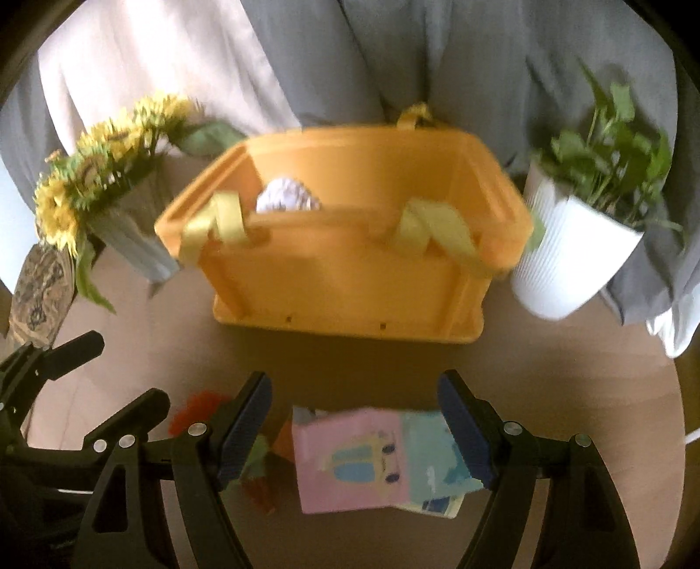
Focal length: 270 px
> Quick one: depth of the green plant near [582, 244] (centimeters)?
~16.2 cm
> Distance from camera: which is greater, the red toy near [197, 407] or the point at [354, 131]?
the point at [354, 131]
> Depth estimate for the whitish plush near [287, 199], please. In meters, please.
~0.291 m
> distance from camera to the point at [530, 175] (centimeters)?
~19.0 cm
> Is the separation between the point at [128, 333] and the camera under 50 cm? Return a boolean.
true
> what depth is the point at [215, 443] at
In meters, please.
~0.068 m
